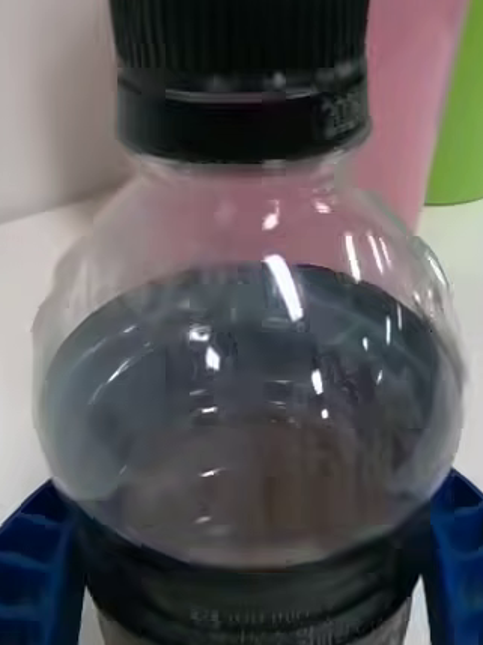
- What is the distance between the spot at (x=470, y=286) and the spot at (x=407, y=218), measured point to point (centimetres)? Number only.
= 7.7
- What is the distance between the spot at (x=21, y=30) and the spot at (x=429, y=9), measured point to point (centimetres)? Number only.
= 23.1
- What is the distance between the spot at (x=5, y=289) and the spot at (x=238, y=587), measured point to point (centimetres)? Number only.
= 27.3
- ok so the spot at (x=238, y=587) and the spot at (x=429, y=9), which one is further away from the camera in this shot
= spot at (x=429, y=9)
- The spot at (x=21, y=30) or the spot at (x=152, y=578), which one's closer?
= spot at (x=152, y=578)
- Along the viewing direction, how far away is the spot at (x=407, y=218) (centimetres)? Number only.
= 27.7
- What's the depth to the spot at (x=470, y=286) (centimetres)? Number only.
= 32.9
